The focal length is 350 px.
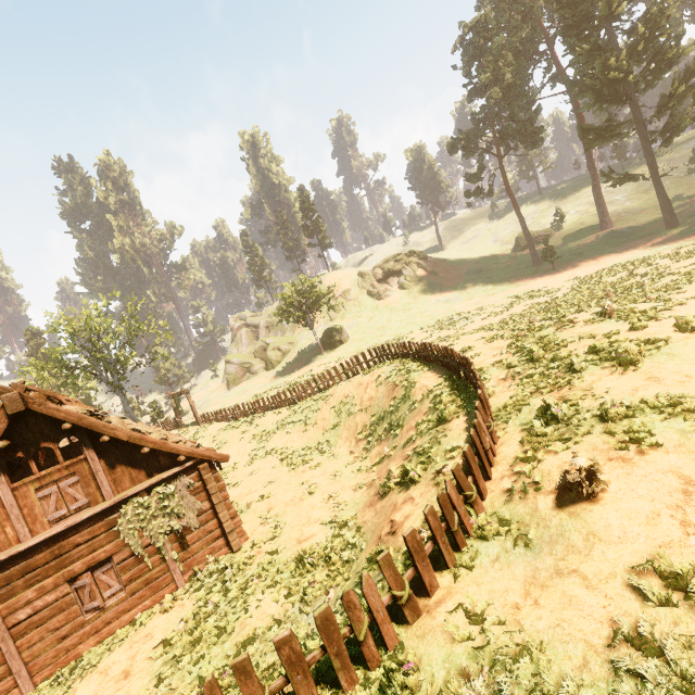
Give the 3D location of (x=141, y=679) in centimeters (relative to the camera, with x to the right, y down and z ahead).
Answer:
(-498, 803, 841)

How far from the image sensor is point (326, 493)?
14.4m

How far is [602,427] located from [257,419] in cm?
2378

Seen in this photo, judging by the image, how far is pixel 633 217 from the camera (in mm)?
46188

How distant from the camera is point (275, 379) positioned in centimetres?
4388

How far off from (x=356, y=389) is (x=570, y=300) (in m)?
17.2

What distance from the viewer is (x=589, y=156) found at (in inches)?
1764

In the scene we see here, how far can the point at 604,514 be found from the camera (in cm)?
584

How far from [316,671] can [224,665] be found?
12.9 ft

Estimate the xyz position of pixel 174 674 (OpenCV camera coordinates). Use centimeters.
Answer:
(-408, 771, 819)

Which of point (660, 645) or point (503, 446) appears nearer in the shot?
point (660, 645)

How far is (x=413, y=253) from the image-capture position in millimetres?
57719

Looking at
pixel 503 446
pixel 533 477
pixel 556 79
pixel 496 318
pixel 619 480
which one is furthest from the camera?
pixel 556 79

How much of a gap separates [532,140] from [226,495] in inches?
2055

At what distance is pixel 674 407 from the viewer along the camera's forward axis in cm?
717

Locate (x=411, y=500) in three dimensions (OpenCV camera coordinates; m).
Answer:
(1.75, 4.20, 9.55)

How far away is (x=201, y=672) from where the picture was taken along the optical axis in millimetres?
7973

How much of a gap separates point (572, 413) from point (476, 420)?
7.93 ft

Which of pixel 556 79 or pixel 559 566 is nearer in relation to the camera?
pixel 559 566

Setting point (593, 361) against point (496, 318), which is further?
point (496, 318)

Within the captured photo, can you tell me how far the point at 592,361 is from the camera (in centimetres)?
1038

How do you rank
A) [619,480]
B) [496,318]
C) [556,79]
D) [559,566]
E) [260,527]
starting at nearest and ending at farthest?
[559,566] → [619,480] → [260,527] → [496,318] → [556,79]

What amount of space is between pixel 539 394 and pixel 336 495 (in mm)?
8380
